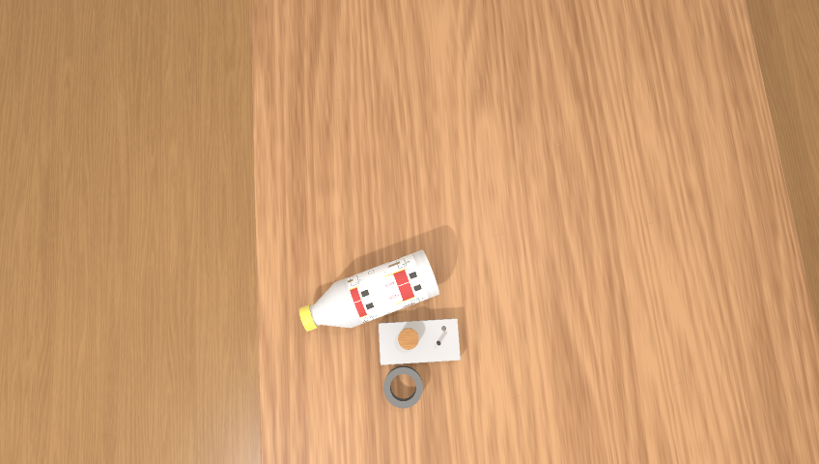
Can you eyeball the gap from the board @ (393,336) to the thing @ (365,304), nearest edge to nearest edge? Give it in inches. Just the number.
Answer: 0.3
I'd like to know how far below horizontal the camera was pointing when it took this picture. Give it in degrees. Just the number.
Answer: 80
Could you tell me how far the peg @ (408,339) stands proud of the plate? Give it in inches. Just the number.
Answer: 0.6
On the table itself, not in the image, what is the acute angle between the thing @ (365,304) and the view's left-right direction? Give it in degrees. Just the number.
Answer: 21
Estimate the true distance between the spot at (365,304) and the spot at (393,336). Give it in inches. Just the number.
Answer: 2.5
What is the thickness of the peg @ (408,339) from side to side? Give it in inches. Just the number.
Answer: 1.0
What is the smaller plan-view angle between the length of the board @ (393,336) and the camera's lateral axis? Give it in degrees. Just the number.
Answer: 3
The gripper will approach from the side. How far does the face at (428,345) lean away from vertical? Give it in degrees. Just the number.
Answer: 90
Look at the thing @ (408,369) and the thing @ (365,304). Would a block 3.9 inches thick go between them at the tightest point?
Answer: no
